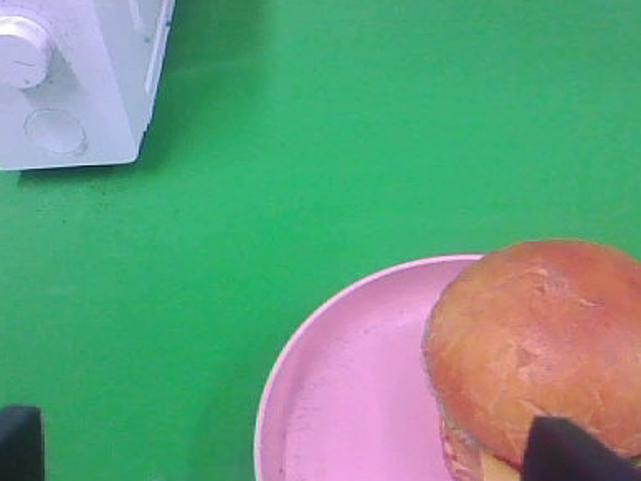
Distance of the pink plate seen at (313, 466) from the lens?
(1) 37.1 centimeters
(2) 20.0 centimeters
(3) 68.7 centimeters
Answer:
1
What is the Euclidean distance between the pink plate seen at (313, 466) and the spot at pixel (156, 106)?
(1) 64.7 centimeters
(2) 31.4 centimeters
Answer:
2
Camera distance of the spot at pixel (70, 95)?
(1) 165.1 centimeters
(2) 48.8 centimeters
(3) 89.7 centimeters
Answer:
2
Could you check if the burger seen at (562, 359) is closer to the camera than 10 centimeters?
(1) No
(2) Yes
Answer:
1
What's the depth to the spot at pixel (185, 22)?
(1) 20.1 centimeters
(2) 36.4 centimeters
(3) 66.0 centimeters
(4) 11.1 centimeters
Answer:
3
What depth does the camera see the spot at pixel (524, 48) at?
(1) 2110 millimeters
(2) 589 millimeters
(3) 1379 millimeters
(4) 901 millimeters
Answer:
2
